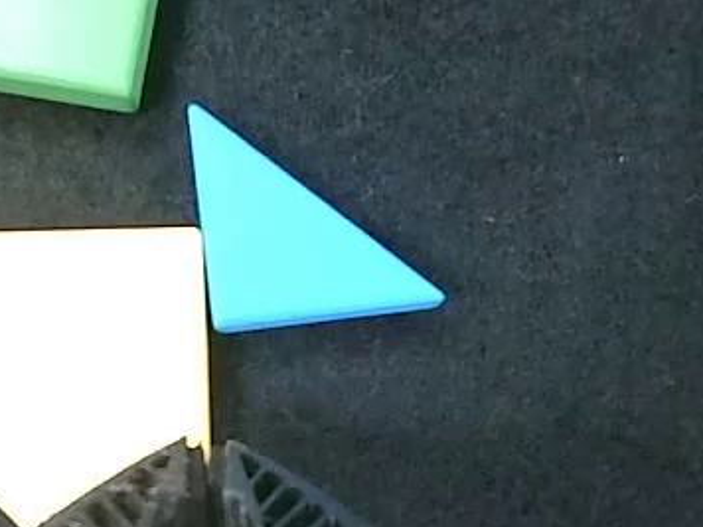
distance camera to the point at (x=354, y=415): 0.138 m.
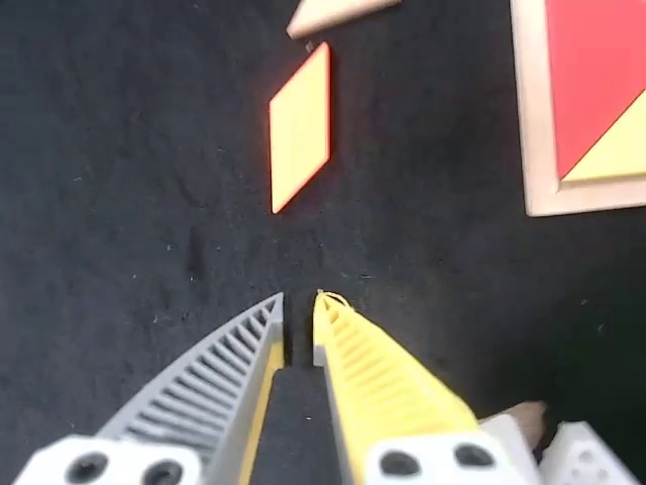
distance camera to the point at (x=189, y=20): 0.204 m.
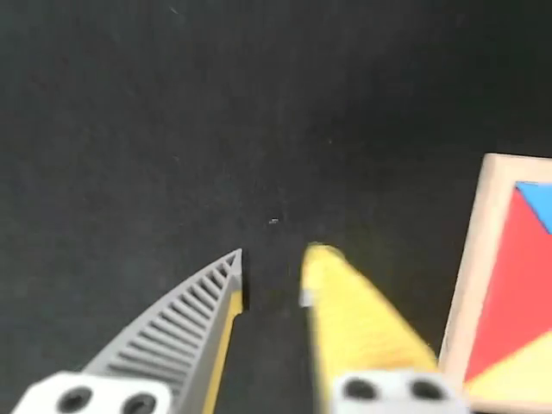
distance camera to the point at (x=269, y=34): 0.154 m.
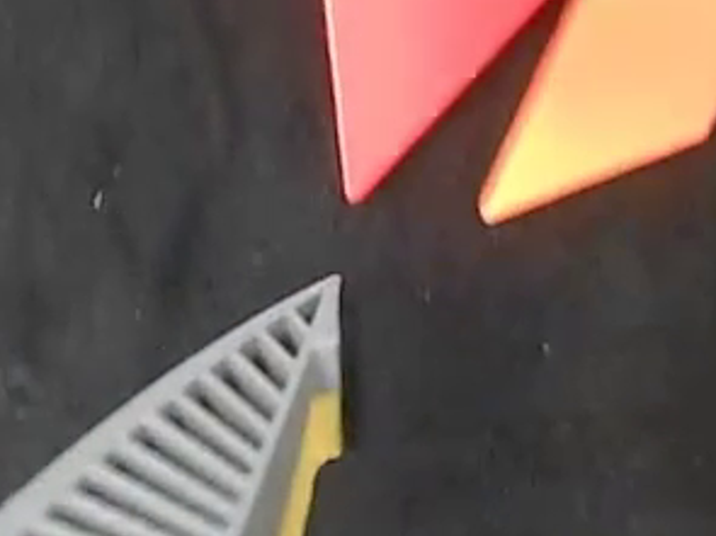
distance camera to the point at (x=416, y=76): 0.158 m.
